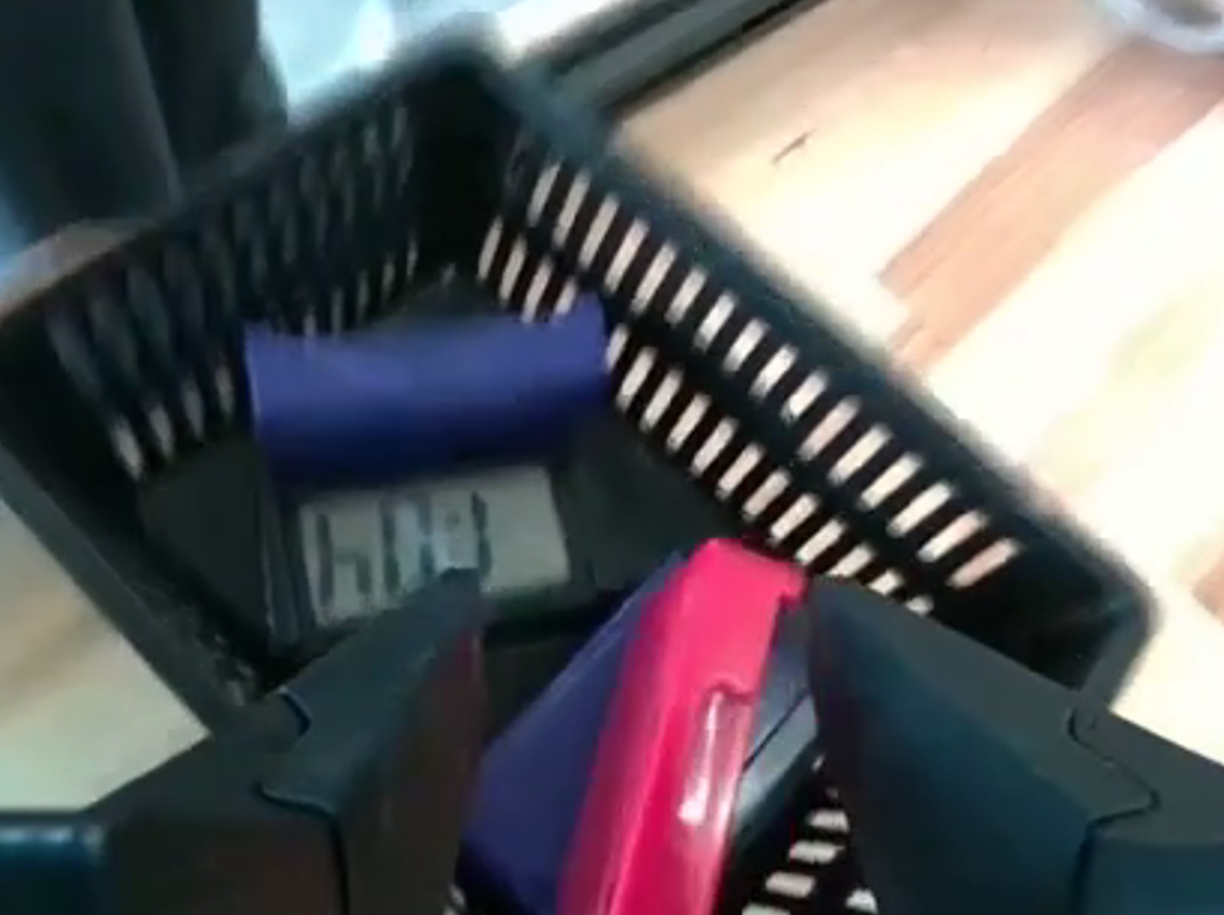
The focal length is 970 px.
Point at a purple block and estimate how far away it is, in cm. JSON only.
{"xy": [426, 390], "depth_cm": 16.8}
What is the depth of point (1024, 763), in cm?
6.4
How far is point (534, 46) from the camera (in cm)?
23.6
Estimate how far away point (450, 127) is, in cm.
18.4
